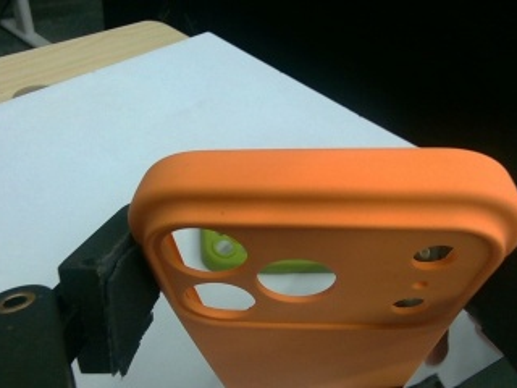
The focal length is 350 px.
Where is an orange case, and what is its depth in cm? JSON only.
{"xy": [343, 207], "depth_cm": 5.8}
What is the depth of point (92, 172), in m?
0.279
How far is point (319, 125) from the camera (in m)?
0.416
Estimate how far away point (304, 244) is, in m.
0.063
